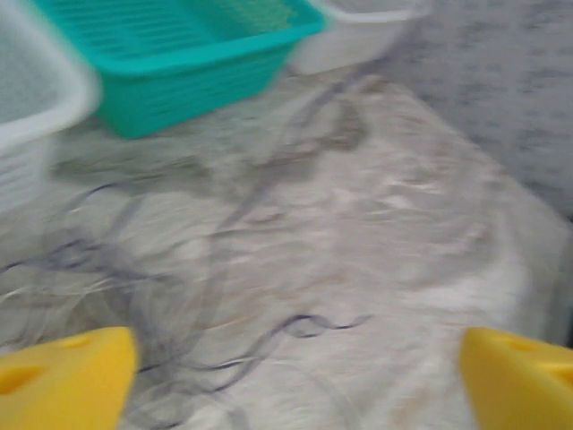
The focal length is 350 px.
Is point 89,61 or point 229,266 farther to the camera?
point 229,266

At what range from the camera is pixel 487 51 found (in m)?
0.527

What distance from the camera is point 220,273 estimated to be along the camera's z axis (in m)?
0.278

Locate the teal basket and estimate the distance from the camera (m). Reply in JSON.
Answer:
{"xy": [170, 45], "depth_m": 0.416}

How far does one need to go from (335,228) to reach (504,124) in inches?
15.70

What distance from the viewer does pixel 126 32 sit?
0.402m

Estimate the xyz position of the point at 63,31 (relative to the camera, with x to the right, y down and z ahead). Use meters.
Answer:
(-0.144, -0.116, 0.219)

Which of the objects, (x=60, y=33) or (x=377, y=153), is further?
(x=377, y=153)

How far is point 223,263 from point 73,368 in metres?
0.214

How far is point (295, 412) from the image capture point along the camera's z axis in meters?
0.238

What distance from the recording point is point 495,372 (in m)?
0.077

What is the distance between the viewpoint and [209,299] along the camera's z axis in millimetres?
263

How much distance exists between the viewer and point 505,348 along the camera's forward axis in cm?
7.6

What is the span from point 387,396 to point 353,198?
0.193 meters

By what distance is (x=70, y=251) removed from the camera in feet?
0.814

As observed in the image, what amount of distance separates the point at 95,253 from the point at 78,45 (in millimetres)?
139

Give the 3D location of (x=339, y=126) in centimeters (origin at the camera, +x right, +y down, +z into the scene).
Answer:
(6.2, -11.2, 44.5)

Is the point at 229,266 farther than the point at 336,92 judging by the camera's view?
No

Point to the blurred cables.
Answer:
(297, 319)
